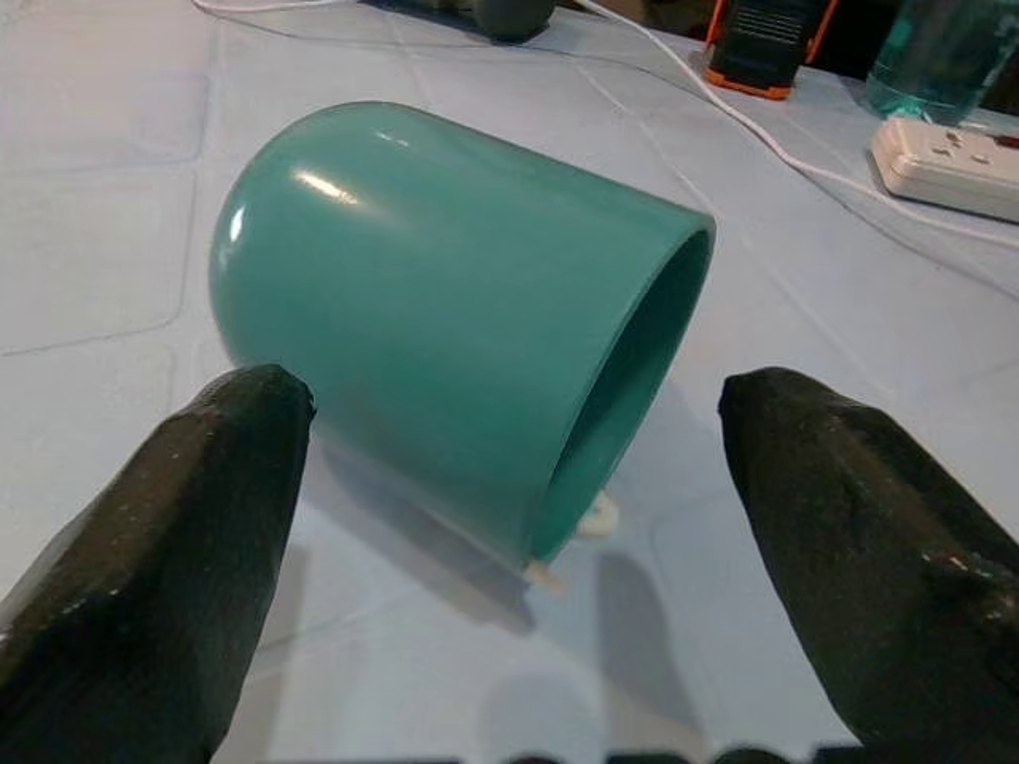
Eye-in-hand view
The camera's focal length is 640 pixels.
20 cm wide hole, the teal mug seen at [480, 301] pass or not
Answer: yes
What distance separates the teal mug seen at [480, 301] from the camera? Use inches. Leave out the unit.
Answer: 4.1
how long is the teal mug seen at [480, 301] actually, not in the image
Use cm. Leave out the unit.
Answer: 10.7
